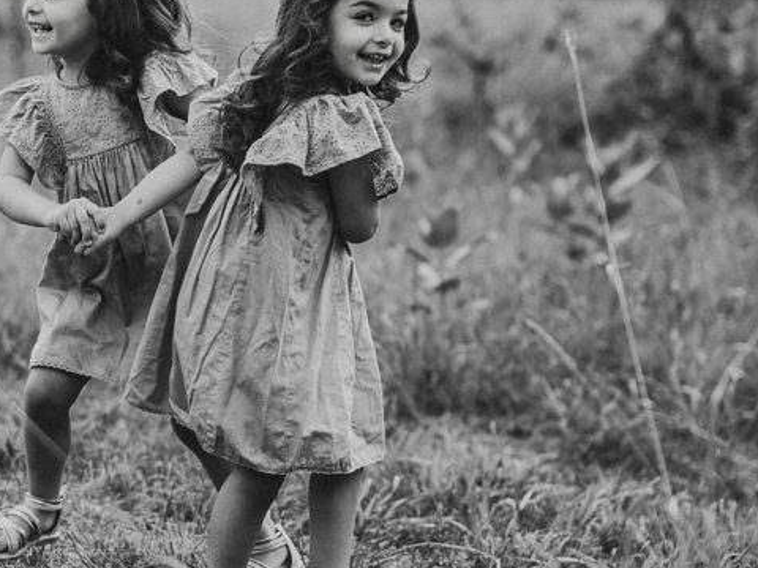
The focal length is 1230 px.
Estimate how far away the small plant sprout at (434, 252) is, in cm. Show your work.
Opposite edges: (425, 216), (452, 292)
Actual size ≈ 27.2 cm
Apparent size = √((452 - 425)² + (292 - 216)²) = 81 px
Depth = focal length × actual size / apparent size = 1230 × 27.2 / 81 = 413.0 cm
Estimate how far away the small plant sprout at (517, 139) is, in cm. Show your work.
Opposite edges: (498, 107), (532, 178)
Actual size ≈ 31.1 cm
Apparent size = √((532 - 498)² + (178 - 107)²) = 79 px
Depth = focal length × actual size / apparent size = 1230 × 31.1 / 79 = 484.2 cm
